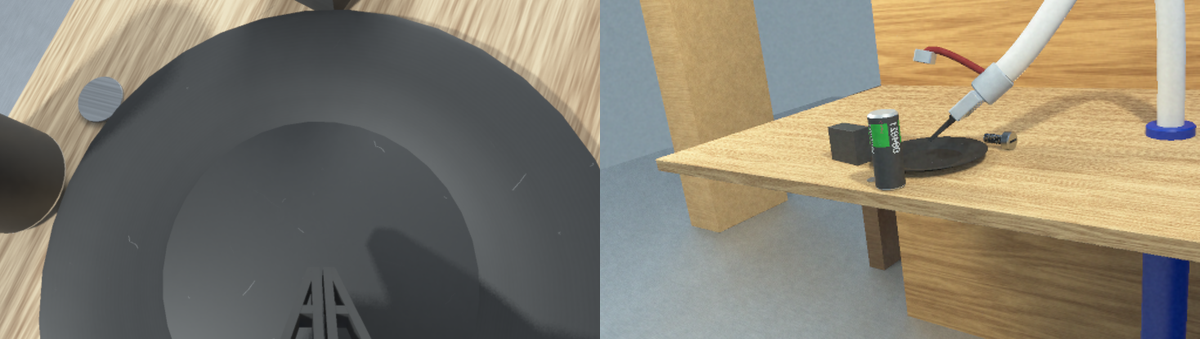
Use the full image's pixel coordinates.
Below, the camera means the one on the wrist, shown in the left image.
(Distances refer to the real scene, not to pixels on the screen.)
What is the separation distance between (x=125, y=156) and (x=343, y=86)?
104 mm

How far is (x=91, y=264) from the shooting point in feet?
0.599

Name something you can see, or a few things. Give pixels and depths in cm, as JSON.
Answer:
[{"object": "plate", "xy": [345, 185], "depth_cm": 18.3}, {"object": "coin", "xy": [101, 99], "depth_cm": 21.5}]

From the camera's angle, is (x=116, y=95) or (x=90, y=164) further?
(x=116, y=95)

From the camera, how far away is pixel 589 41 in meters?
0.185

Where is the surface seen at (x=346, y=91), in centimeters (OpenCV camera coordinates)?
(2.1, -3.5, 18.8)

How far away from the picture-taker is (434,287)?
0.551ft

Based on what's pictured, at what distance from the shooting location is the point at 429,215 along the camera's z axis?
0.175 metres

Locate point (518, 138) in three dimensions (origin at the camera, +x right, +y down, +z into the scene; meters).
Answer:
(0.085, -0.012, 0.167)

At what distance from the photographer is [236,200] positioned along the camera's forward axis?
189mm

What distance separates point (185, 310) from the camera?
181 mm

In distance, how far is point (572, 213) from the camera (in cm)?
15.7

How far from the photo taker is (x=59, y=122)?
0.716 ft

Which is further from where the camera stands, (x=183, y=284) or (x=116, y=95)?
(x=116, y=95)

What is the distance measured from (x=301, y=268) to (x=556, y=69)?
140 millimetres

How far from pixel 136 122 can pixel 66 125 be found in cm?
5.1

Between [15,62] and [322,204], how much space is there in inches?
63.69

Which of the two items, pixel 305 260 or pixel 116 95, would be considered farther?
pixel 116 95
